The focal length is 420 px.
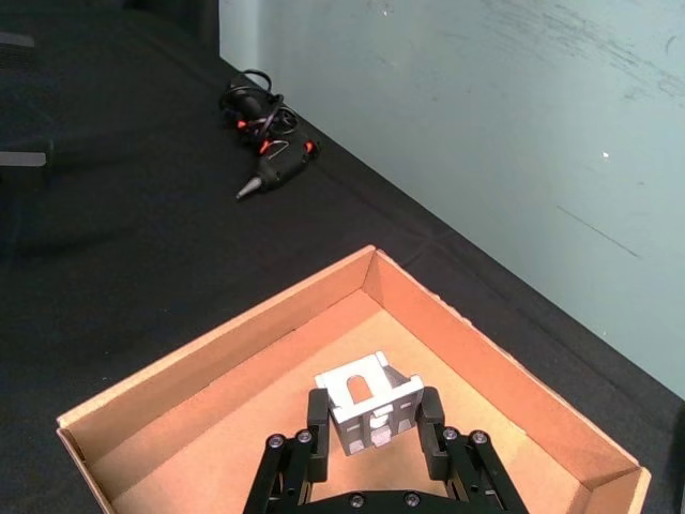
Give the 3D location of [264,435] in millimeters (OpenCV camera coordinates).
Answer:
(-40, 93, 221)

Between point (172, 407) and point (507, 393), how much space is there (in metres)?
0.194

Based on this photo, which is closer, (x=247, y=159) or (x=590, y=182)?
(x=247, y=159)

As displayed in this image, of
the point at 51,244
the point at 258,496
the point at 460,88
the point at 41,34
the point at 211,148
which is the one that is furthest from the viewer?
the point at 460,88

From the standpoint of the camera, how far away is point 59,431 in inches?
6.50

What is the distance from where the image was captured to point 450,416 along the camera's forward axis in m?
0.255

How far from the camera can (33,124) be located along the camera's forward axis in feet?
1.186

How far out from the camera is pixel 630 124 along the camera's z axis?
496 millimetres

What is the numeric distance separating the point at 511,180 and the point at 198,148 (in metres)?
0.453

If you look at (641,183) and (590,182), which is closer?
(641,183)

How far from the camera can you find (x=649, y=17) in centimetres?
45.1

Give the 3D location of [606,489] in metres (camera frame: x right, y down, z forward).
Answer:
(0.145, 0.127, 0.228)

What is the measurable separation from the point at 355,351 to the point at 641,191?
0.455 m

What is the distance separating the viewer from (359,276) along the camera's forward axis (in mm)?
298

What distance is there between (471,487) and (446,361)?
0.544 ft

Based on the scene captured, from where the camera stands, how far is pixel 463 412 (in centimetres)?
25.9

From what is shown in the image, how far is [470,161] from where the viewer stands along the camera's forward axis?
2.185 ft

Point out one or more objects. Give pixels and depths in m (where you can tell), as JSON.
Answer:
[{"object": "angle iron", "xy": [368, 402]}, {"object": "box floor", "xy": [246, 418], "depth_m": 0.225}]
